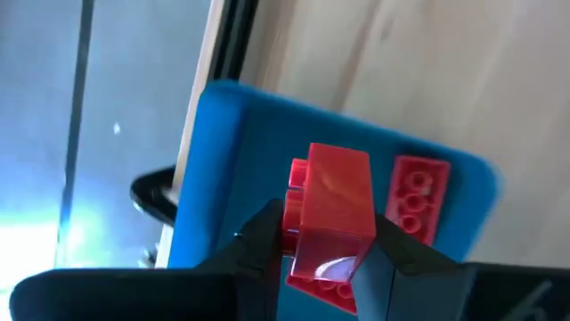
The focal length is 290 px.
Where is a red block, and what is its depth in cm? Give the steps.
Location: (420, 174)
Edges: (389, 192), (441, 204)
Apparent size = sqrt((441 - 389)^2 + (204 - 192)^2) = 53 px
Actual size: about 3.5 cm
Distance = focal length * actual size / apparent size = 290 * 3.5 / 53 = 19.2 cm
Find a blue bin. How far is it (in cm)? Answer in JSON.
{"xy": [258, 128], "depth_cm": 25.4}
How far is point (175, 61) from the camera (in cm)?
128.6
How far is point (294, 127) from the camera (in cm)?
24.5
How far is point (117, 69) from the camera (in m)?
1.396
